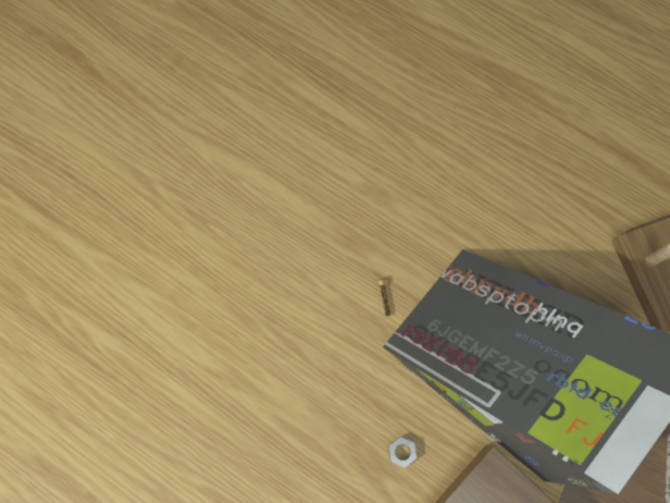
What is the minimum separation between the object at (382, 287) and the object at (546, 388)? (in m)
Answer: 0.01 m
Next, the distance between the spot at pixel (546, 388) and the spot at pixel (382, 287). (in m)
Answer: 0.13 m
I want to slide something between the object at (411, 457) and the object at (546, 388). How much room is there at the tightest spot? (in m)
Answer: 0.03 m
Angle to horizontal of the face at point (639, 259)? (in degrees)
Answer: 1 deg
